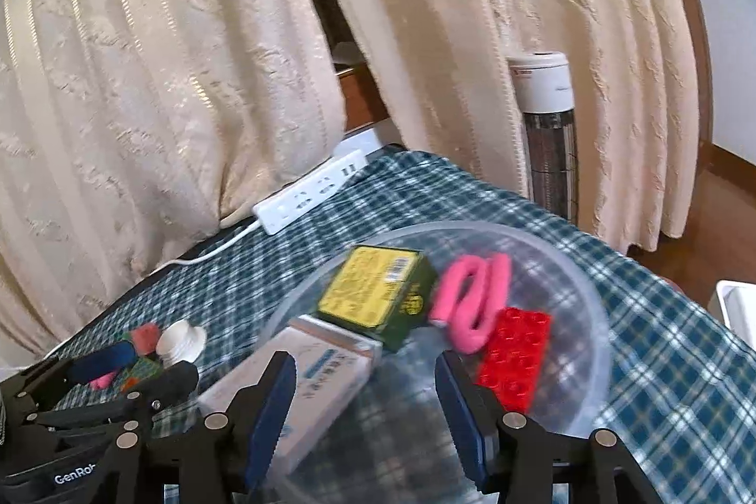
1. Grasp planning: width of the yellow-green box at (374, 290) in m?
0.074 meters
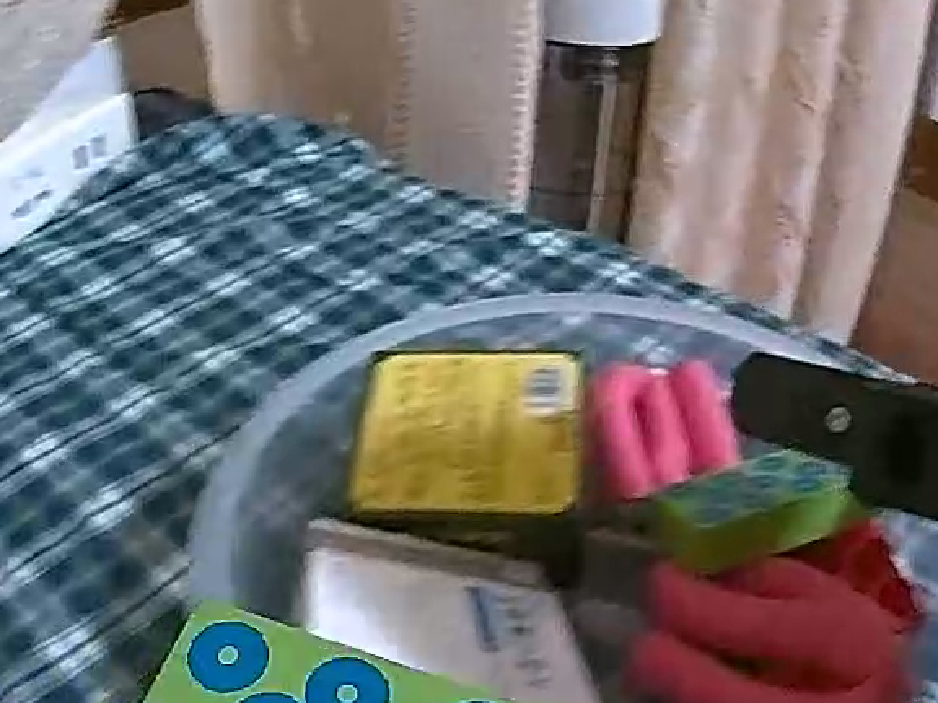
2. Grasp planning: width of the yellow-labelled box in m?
0.062 meters
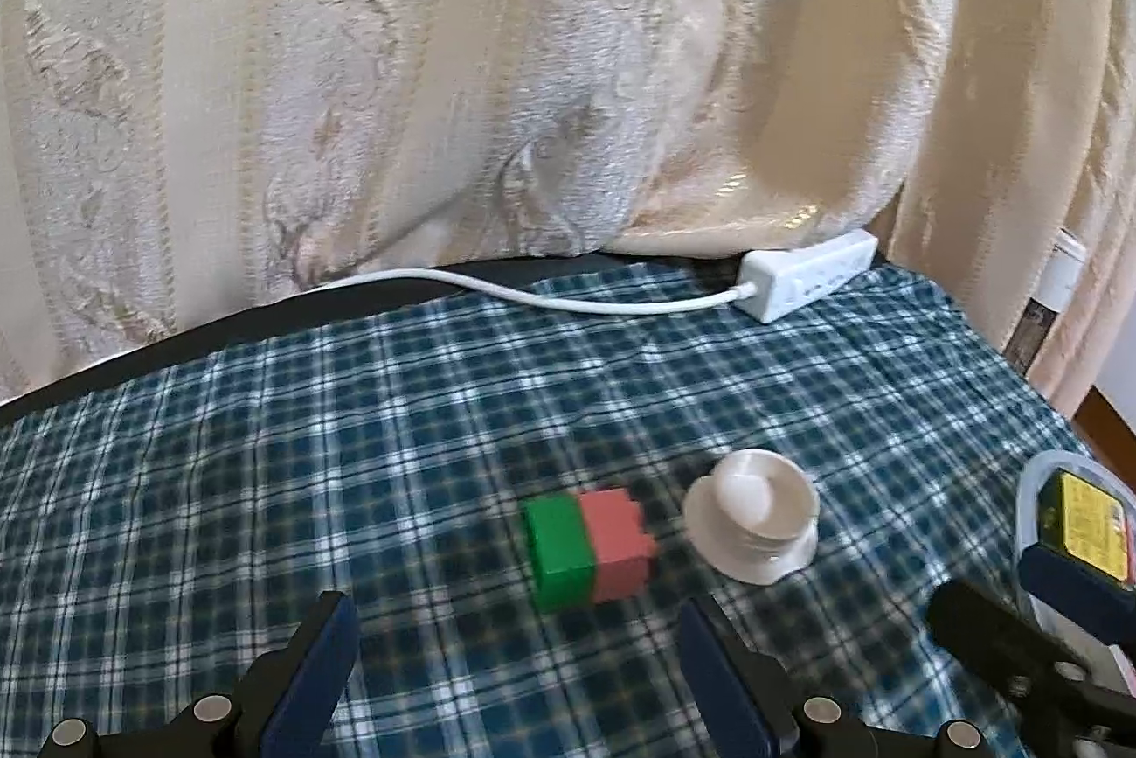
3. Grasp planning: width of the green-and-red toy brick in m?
0.044 meters
